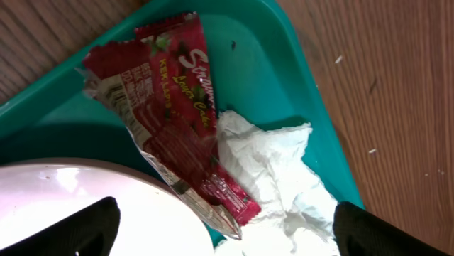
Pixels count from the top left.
| the white plate at x=50, y=187 left/right of gripper | left |
